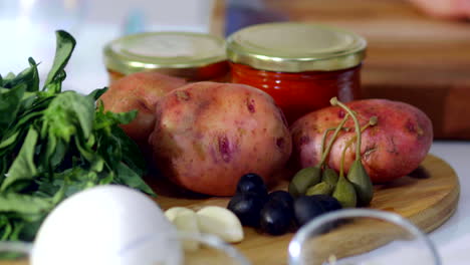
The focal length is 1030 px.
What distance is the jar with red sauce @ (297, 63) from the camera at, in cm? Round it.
Looking through the camera, the jar with red sauce @ (297, 63) is about 61 centimeters away.

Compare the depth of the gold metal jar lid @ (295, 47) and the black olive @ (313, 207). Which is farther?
Between the black olive @ (313, 207) and the gold metal jar lid @ (295, 47), the one that lies farther from the camera is the gold metal jar lid.

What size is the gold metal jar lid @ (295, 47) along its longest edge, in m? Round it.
At full length, the gold metal jar lid @ (295, 47) measures close to 0.08 meters.

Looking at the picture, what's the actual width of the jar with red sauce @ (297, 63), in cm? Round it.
Measured across, the jar with red sauce @ (297, 63) comes to 8 centimeters.

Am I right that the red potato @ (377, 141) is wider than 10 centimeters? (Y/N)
N

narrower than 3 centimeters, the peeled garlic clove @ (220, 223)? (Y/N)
Y

